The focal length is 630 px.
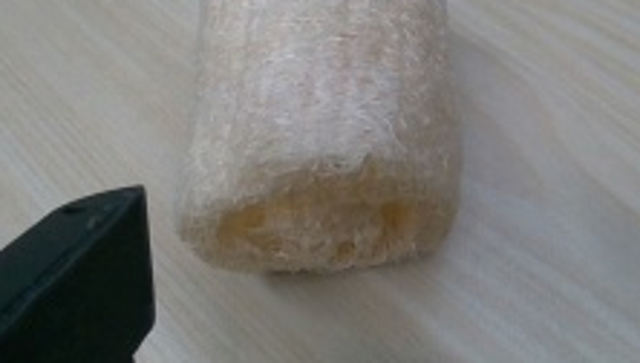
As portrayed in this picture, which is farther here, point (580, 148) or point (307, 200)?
point (580, 148)

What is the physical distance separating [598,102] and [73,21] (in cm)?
17.2

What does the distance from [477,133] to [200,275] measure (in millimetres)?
87

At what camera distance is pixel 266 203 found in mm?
121

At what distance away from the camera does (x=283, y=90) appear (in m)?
0.121

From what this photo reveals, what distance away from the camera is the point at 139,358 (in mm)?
160

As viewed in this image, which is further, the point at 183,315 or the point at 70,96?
the point at 70,96

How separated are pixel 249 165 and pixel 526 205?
8.8 centimetres

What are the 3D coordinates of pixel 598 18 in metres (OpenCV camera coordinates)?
(0.092, -0.054, 0.198)

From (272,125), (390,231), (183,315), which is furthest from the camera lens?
(183,315)

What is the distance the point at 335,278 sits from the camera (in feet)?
0.541

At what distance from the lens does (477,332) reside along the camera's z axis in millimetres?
154

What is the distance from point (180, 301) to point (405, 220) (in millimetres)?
66

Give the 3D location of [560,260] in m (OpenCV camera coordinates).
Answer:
(0.063, 0.021, 0.160)

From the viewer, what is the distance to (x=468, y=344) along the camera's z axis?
0.503 feet

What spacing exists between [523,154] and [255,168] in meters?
0.093

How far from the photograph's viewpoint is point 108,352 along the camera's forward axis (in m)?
0.080

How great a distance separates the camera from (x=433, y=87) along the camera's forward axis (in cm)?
13.3

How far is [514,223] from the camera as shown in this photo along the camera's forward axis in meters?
0.167

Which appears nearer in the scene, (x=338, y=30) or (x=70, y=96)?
(x=338, y=30)

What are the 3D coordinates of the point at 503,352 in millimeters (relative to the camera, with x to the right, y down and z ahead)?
(45, 42, 151)

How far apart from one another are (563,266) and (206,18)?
0.109m

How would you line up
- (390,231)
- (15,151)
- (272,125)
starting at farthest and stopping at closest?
(15,151)
(390,231)
(272,125)
